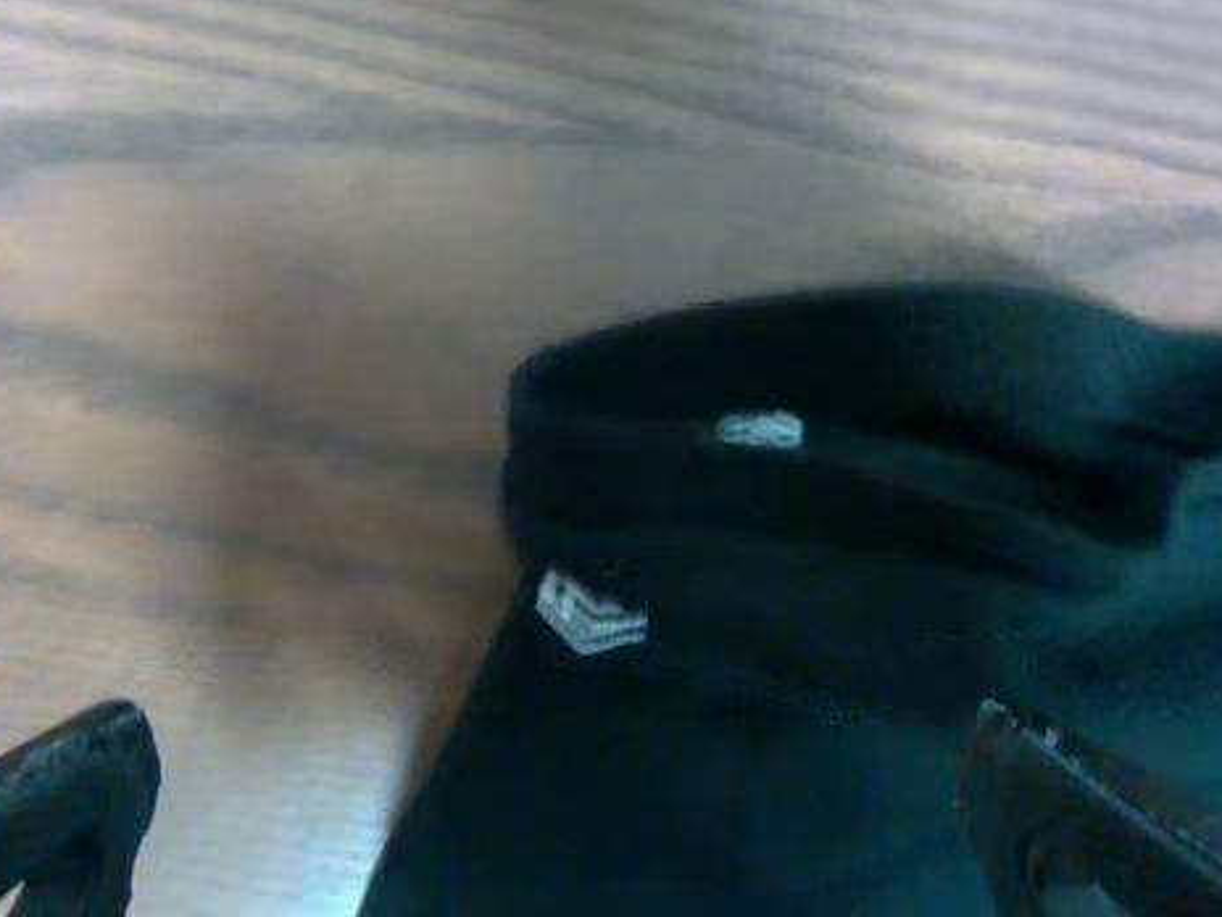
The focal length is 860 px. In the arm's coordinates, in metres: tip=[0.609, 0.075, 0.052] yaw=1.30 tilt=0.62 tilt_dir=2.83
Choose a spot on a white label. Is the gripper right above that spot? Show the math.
White label: pixel (588, 615)
Going straight down, the gripper lands at: (549, 698)
Error right in the image: about 0.006 m
Error up in the image: about 0.013 m
Image right, in the arm's axes = (cos(yaw), sin(yaw)) = (cos(1.30), sin(1.30)) = (0.267, 0.964)
Image up, in the arm's axes = (-sin(yaw), cos(yaw)) = (-0.964, 0.267)
Move = error right * image right + error up * image up = 0.006 * (0.267, 0.964) + 0.013 * (-0.964, 0.267) = (-0.011, 0.009) m
Target = tip + move = (0.609, 0.075) + (-0.011, 0.009) = (0.598, 0.084) m
Length of the move = sqrt((-0.011)^2 + 0.009^2) = 0.014 m
Lined up (within 0.02 m)? 0.014 < 0.02, so yes
